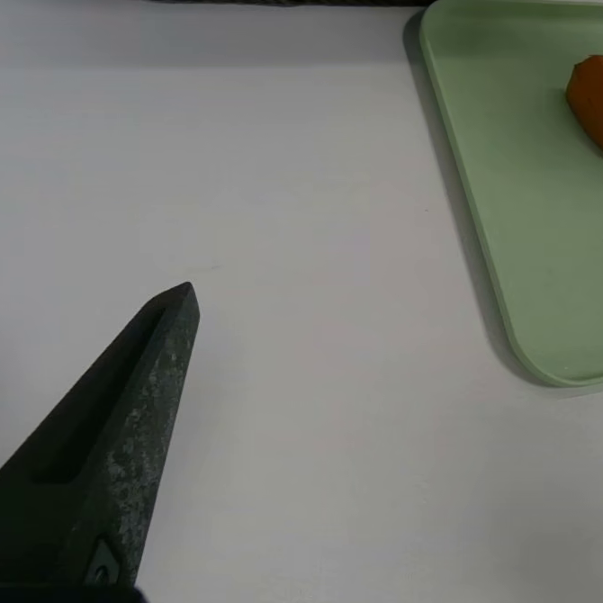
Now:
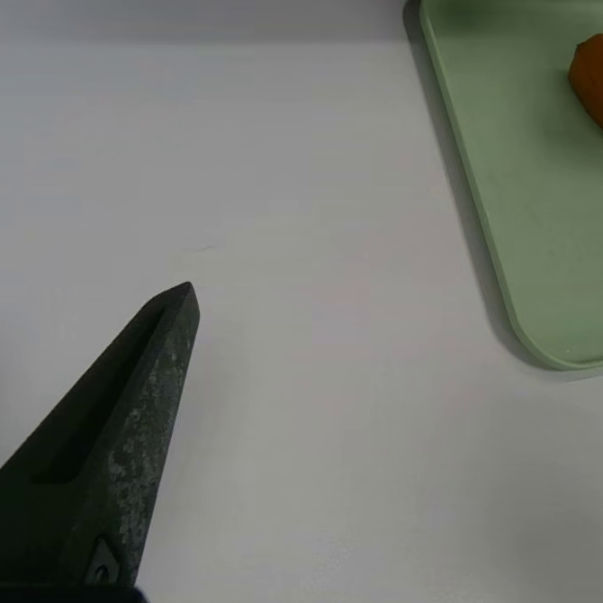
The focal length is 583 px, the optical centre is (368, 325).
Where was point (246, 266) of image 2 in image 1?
[249, 286]
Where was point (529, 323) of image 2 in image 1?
[527, 340]
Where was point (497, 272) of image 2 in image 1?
[495, 290]
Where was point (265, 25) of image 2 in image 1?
[269, 49]
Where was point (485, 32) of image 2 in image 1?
[484, 53]
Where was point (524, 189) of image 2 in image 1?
[522, 208]
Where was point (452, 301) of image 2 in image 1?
[451, 318]
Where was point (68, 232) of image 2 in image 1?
[76, 253]
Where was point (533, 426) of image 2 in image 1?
[531, 442]
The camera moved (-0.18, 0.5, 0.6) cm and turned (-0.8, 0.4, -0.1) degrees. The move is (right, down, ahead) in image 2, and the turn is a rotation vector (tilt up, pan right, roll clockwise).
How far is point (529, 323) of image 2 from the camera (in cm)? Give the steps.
In image 1: (527, 340)
Lens distortion: small
Without the rotation = (527, 340) rotated by (0.8, -0.4, 0.1) degrees = (523, 332)
Disparity in y = 332 − 323 = 9 px, too small to triangulate
Depth ≈ 31.0 cm
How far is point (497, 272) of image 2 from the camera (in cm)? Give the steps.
In image 1: (495, 290)
Lens distortion: small
Without the rotation = (495, 290) rotated by (0.8, -0.4, 0.1) degrees = (491, 282)
Disparity in y = 282 − 272 = 10 px
Pixels from centre = 282 − 325 = -43 px
Depth = (focal length × move down − pixels from centre × move ahead) / disparity = (583 × 0.5 − (-43) × 0.6) / 10 = (291.5 − (-25.8)) / 10 = 317.3 / 10 = 31.7 cm
